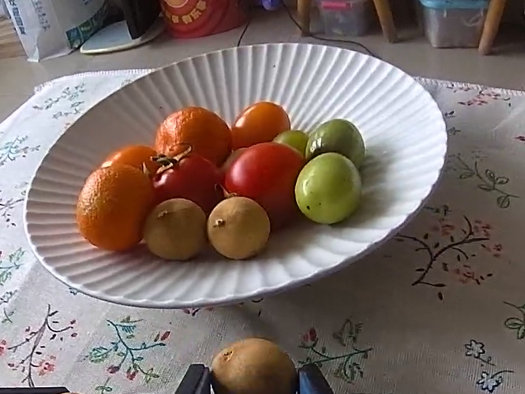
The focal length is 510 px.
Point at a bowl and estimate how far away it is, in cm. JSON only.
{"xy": [315, 82], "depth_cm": 28.4}
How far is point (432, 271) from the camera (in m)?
0.209
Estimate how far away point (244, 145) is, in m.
0.255
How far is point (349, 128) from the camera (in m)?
0.221
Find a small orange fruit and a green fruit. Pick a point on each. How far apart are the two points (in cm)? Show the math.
Small orange fruit: pixel (115, 202), depth: about 19.7 cm
Green fruit: pixel (330, 183), depth: about 19.1 cm
Gap in the image plane: about 8.5 cm
Depth gap = 19.7 - 19.1 = 0.6 cm
Distance = sqrt(gap in the image plane^2 + depth gap^2) = sqrt(8.5^2 + 0.6^2) = 8.5 cm
